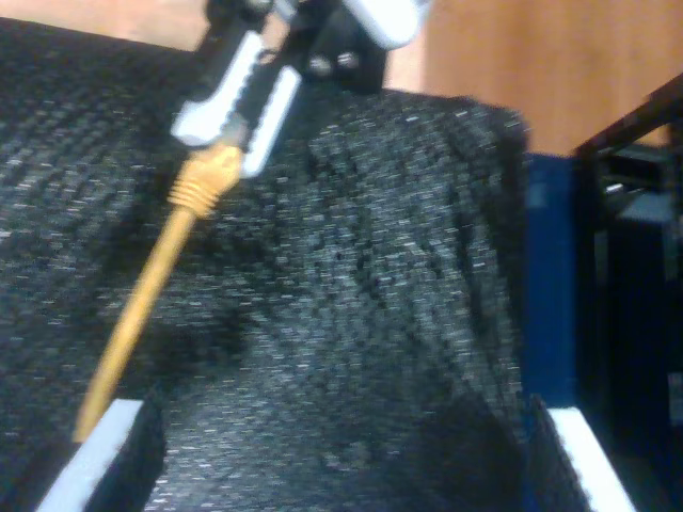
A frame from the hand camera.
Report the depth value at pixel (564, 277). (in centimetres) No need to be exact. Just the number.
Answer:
64
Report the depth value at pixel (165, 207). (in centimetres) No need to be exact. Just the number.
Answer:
50
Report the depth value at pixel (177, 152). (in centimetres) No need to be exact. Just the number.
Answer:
51
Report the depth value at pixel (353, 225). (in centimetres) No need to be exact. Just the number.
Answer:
54
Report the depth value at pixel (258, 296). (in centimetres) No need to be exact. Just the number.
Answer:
51
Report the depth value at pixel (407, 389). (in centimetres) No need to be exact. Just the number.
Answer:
53
